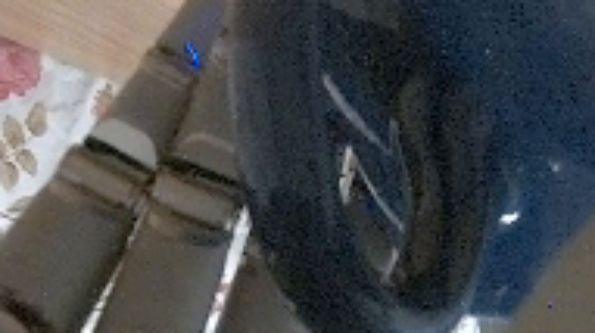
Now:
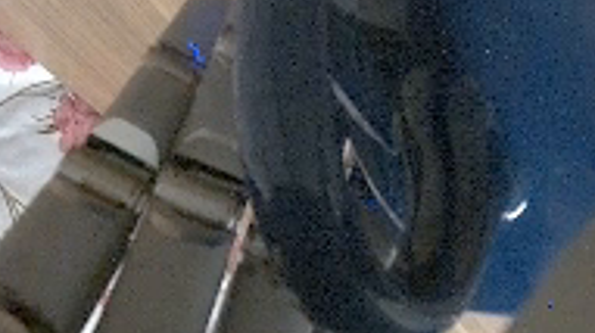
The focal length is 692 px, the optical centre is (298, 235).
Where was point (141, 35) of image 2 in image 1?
out of view
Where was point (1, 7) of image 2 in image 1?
out of view
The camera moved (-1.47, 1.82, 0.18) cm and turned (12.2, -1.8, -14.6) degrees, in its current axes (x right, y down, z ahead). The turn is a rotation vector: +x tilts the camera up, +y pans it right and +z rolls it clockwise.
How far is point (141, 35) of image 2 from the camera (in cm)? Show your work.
Same point in image 1: out of view, so can't triangulate
Estimated depth ~ 41.3 cm
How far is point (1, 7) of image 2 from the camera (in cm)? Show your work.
Same point in image 1: out of view, so can't triangulate
Estimated depth ~ 43.8 cm
